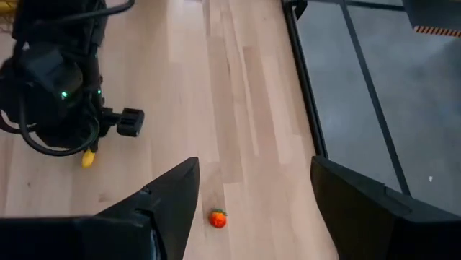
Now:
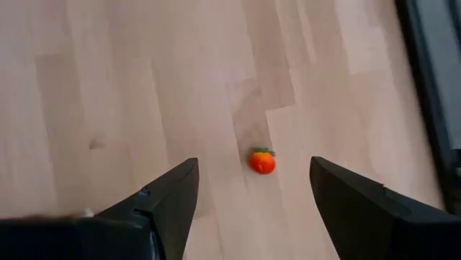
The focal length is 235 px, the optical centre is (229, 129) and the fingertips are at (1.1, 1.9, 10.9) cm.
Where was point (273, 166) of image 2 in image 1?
[225, 223]
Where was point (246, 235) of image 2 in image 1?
out of view
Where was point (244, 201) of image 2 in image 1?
[203, 248]
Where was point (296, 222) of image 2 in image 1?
out of view
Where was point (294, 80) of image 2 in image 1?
[243, 165]
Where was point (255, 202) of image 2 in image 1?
[210, 249]
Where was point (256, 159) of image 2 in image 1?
[214, 217]
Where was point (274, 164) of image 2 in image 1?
[226, 221]
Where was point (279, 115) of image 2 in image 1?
[232, 187]
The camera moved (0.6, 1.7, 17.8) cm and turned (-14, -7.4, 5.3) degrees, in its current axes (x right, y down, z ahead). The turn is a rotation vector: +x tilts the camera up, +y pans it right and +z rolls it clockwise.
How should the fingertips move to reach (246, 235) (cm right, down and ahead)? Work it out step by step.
In image 1: out of view, so can't triangulate
Estimated depth ≈ 31.9 cm
Right of the camera = (x - centre x) * depth / focal length = (246 - 229) * 31.9 / 235 = 2.3 cm
Down from the camera = (y - centre y) * depth / focal length = (235 - 129) * 31.9 / 235 = 14.4 cm
From the fingertips = (right, down, depth) - fingertips = (2.3, 14.4, 31.9) - (1.1, 1.9, 10.9) = (1.2, 12.5, 21.0) cm
Between the fingers? no
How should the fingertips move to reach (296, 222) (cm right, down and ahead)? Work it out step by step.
In image 1: out of view, so can't triangulate
Estimated depth ≈ 33.0 cm
Right of the camera = (x - centre x) * depth / focal length = (296 - 229) * 33.0 / 235 = 9.4 cm
Down from the camera = (y - centre y) * depth / focal length = (222 - 129) * 33.0 / 235 = 13.1 cm
From the fingertips = (right, down, depth) - fingertips = (9.4, 13.1, 33.0) - (1.1, 1.9, 10.9) = (8.3, 11.2, 22.1) cm
Between the fingers? no
